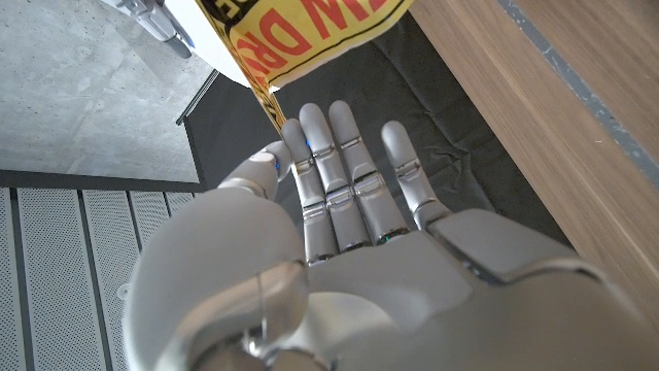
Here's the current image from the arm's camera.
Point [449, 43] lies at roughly 0.433 metres from the camera.
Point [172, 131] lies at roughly 1.180 metres from the camera.
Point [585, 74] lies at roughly 0.206 metres from the camera.
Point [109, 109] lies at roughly 0.946 metres from the camera.
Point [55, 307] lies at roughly 0.894 metres from the camera.
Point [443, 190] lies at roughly 0.490 metres from the camera.
